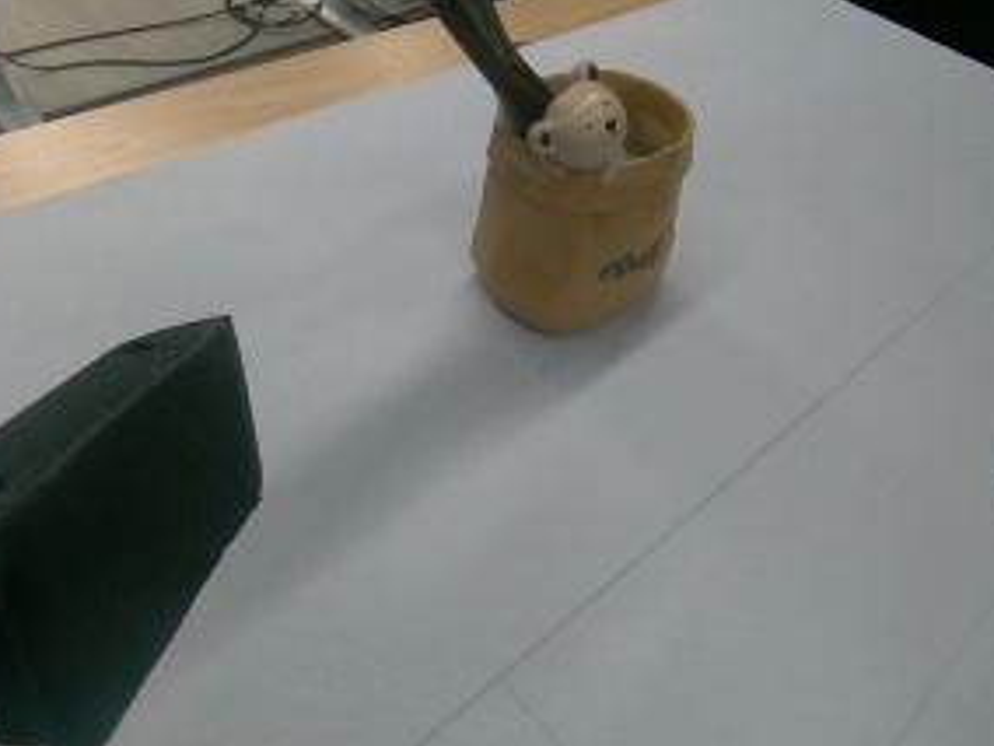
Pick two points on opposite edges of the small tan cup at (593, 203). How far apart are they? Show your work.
Real size ≈ 7.3 cm
Edge pixels: (486, 186), (672, 217)
Size in the image = √((672 − 486)² + (217 − 186)²) = 189 px
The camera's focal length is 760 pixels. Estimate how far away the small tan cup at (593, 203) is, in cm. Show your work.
Distance = focal length × real size ÷ size in the image = 760 × 7.3 ÷ 189 = 29.4 cm
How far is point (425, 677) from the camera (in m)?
0.22
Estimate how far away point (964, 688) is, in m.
0.24
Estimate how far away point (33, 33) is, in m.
1.69
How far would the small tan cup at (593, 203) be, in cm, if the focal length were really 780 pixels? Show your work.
Distance = focal length × real size ÷ size in the image = 780 × 7.3 ÷ 189 = 30.1 cm
